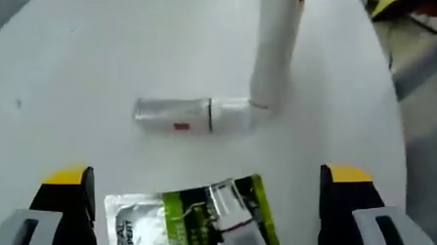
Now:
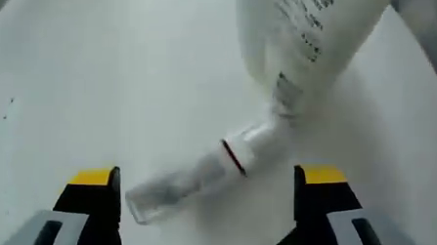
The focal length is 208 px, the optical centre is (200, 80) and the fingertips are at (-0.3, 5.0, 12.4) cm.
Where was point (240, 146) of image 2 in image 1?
[217, 108]
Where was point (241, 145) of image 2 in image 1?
[218, 109]
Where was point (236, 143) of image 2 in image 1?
[216, 105]
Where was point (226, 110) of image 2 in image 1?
[223, 85]
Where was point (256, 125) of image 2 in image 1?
[235, 102]
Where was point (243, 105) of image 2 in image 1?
[236, 85]
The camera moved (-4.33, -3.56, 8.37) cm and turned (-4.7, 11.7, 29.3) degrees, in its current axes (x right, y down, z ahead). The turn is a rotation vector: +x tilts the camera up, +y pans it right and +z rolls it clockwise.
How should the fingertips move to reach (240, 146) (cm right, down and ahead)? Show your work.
In image 1: (217, 108)
Lens distortion: small
Without the rotation = (217, 108) rotated by (4.7, -11.7, -29.3) degrees = (183, 90)
Disparity in x = 183 − 240 = -57 px
Pixels from centre = 183 − 200 = -17 px
Depth = (focal length × move right − pixels from centre × move ahead) ÷ disparity = (208 × (-4.33) − (-17) × 8.37) ÷ (-57) = (-900.64 − (-142.29)) ÷ (-57) = -758.35 ÷ (-57) = 13.3 cm
Right of the camera ≈ 2.7 cm
Down from the camera ≈ 4.5 cm
Offset = (right, down, depth) − fingertips = (2.7, 4.5, 13.3) − (-0.3, 5.0, 12.4) = (3.0, -0.5, 0.9) cm
Between the fingers? maybe
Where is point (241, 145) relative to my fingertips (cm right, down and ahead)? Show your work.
In image 1: (218, 109)
Lens distortion: small
Without the rotation = (218, 109) rotated by (4.7, -11.7, -29.3) degrees = (185, 91)
Disparity in x = 185 − 241 = -56 px
Pixels from centre = 185 − 200 = -15 px
Depth = (focal length × move right − pixels from centre × move ahead) ÷ disparity = (208 × (-4.33) − (-15) × 8.37) ÷ (-56) = (-900.64 − (-125.55)) ÷ (-56) = -775.09 ÷ (-56) = 13.8 cm
Right of the camera ≈ 2.9 cm
Down from the camera ≈ 4.6 cm
Offset = (right, down, depth) − fingertips = (2.9, 4.6, 13.8) − (-0.3, 5.0, 12.4) = (3.2, -0.4, 1.4) cm
Between the fingers? maybe
